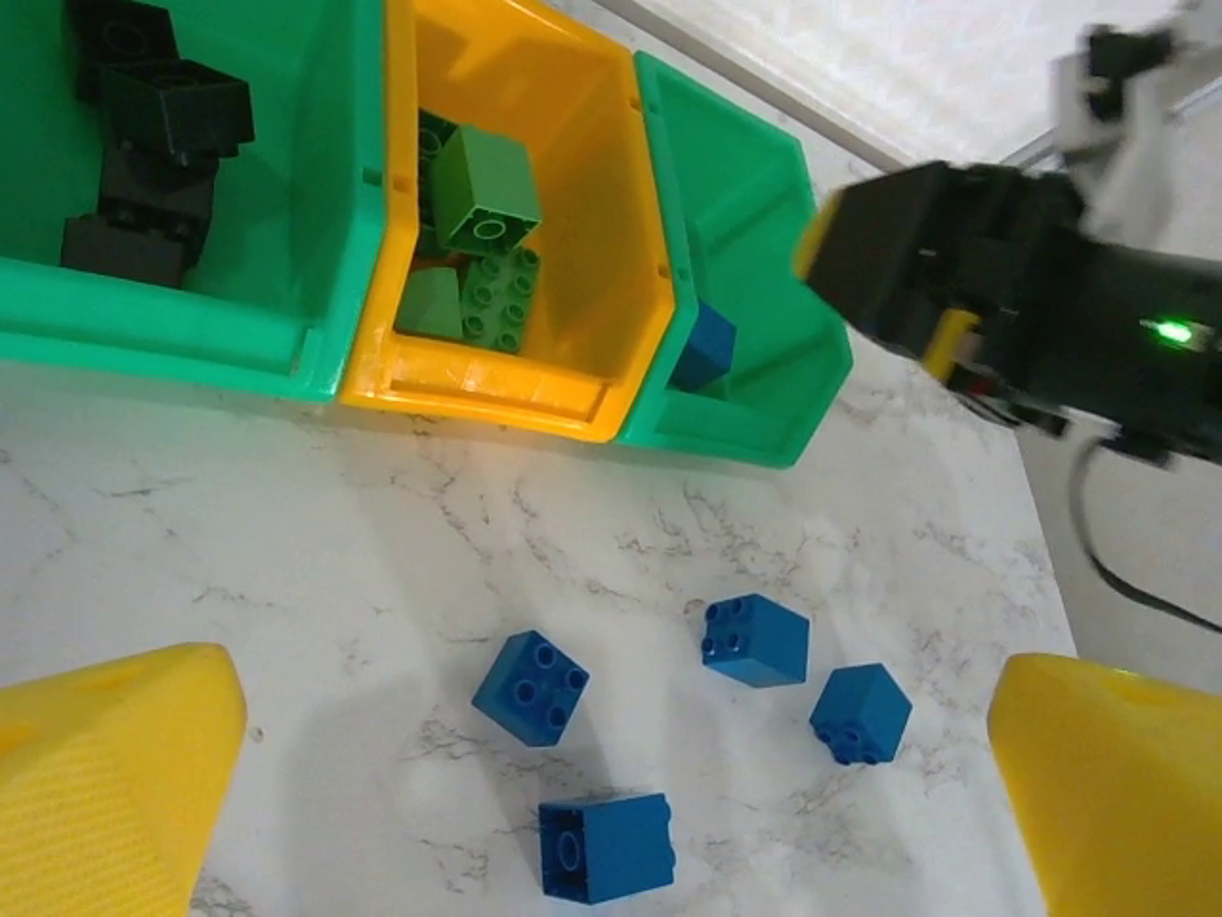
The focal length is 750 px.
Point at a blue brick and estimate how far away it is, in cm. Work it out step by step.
Pixel: (531, 688)
Edges: (507, 729), (558, 651)
Span in the image = √((558 − 507)² + (729 − 651)²) = 93 px
Physical span ≈ 3.5 cm
Depth = focal length × physical span / span in the image = 750 × 3.5 / 93 = 28.2 cm
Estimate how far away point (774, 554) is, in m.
0.415
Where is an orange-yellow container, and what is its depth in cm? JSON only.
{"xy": [510, 67], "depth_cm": 33.4}
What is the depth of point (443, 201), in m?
0.302
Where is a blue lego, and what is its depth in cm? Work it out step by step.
Pixel: (757, 640)
Edges: (705, 637), (806, 644)
Span in the image = √((806 − 705)² + (644 − 637)²) = 101 px
Physical span ≈ 4.8 cm
Depth = focal length × physical span / span in the image = 750 × 4.8 / 101 = 35.6 cm
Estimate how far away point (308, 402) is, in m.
0.284
